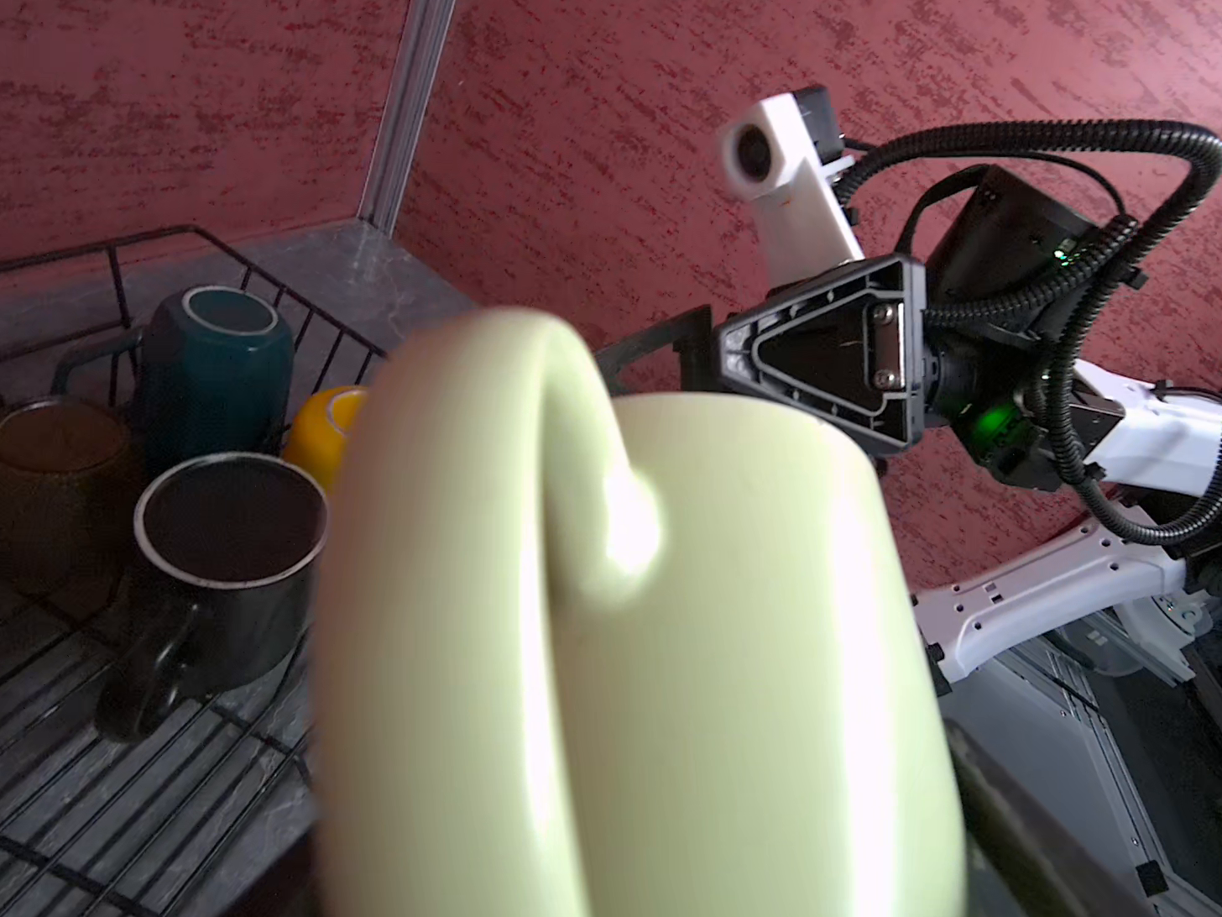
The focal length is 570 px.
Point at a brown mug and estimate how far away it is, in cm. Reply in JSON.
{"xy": [54, 469], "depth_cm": 27.2}
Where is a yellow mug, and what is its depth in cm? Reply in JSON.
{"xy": [322, 424], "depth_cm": 34.5}
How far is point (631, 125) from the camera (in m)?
0.681
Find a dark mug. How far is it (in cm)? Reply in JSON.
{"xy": [232, 515], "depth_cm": 28.4}
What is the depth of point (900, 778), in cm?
6.6
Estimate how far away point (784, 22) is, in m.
0.602
